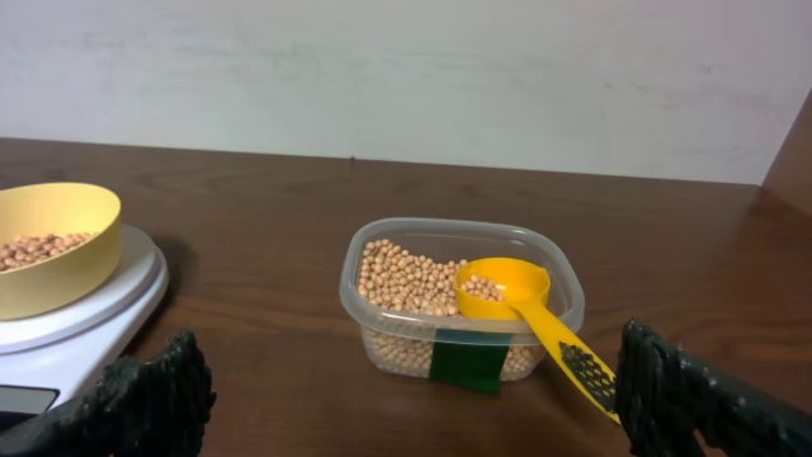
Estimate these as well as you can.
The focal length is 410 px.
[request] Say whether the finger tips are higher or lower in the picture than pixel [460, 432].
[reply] The finger tips are higher in the picture.
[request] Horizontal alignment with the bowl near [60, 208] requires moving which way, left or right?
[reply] Pretty sure it's left.
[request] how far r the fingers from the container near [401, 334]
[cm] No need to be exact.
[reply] 15 centimetres in a straight line.
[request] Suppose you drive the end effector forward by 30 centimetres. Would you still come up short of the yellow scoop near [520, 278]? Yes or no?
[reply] No.
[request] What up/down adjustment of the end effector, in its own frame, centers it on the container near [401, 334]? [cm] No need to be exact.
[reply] The up/down move of the end effector in its own frame that lines it up with the container near [401, 334] is 9 centimetres down.
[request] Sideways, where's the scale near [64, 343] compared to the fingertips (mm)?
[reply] 221 millimetres to the left, approximately.
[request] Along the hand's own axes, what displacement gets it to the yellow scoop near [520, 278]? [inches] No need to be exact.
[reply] It's 3 inches to the right, 3 inches down and 7 inches forward in the gripper's frame.
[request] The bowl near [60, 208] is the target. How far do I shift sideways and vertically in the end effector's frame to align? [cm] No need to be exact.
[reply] To line the gripper up with the bowl near [60, 208] in its own frame, it should move 27 centimetres to the left and 5 centimetres down.
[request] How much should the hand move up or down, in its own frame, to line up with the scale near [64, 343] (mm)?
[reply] The gripper's vertical error to the scale near [64, 343], expressed in its own frame, is 109 millimetres down.
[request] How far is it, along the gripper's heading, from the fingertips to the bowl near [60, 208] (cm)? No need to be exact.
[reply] Around 22 centimetres forward.
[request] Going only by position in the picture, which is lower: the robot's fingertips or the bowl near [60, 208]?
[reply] The robot's fingertips are lower in the picture.
